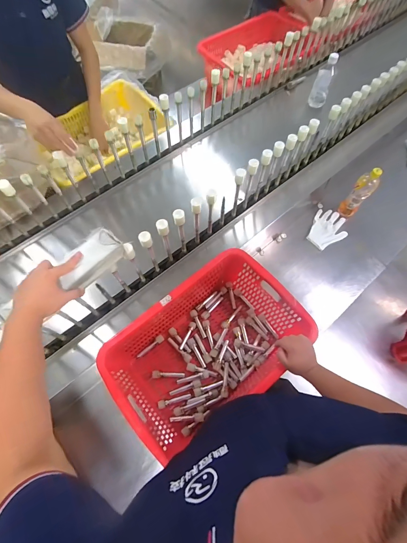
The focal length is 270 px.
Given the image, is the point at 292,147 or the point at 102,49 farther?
the point at 102,49

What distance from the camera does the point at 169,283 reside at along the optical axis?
2.657 ft

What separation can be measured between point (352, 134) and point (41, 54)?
43.46 inches

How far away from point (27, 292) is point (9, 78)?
2.771 feet

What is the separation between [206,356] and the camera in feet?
2.723

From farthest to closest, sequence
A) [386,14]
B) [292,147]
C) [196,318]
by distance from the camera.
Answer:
1. [386,14]
2. [196,318]
3. [292,147]

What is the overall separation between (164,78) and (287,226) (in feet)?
6.859

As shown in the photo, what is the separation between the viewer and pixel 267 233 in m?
0.997

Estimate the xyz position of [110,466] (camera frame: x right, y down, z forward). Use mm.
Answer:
(-258, 542, 765)

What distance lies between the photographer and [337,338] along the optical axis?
5.413ft

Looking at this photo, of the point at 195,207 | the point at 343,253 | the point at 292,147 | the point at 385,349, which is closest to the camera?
the point at 195,207

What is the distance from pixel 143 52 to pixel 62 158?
5.495 feet

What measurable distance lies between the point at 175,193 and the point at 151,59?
4.989 feet

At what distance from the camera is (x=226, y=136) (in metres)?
1.058

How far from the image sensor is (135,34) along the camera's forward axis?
2.013 metres

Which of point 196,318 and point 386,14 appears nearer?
point 196,318

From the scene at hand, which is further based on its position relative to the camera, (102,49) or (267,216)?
(102,49)

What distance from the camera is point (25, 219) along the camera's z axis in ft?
2.777

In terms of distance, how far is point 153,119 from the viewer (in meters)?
0.817

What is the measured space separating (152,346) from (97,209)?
0.486m

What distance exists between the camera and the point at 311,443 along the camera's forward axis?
293 mm

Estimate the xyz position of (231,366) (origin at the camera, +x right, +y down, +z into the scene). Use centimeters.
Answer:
(8.5, 28.5, 82.5)

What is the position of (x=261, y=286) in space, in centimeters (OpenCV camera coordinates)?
(17.3, 4.4, 81.6)
